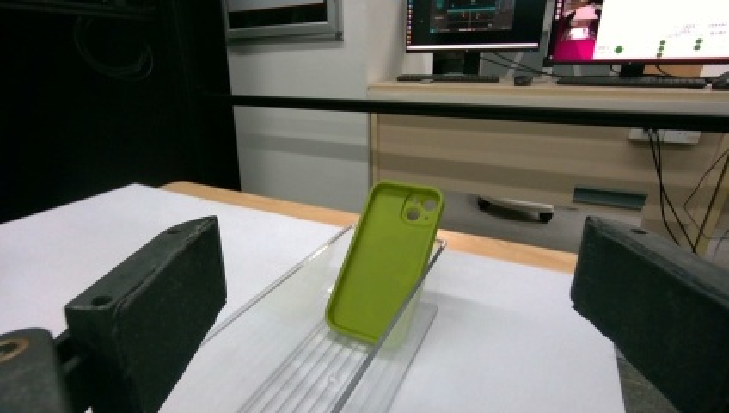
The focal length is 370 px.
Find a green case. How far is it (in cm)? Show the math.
Pixel: (387, 253)
Opposite edges: (357, 338), (413, 187)
Size in the image = √((413 − 357)² + (338 − 187)²) = 161 px
Actual size ≈ 15.2 cm
Depth = focal length × actual size / size in the image = 370 × 15.2 / 161 = 34.9 cm
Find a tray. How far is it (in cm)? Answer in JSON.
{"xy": [274, 363], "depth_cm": 29.1}
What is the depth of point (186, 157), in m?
1.688
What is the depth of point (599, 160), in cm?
126.1
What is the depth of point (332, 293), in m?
0.337
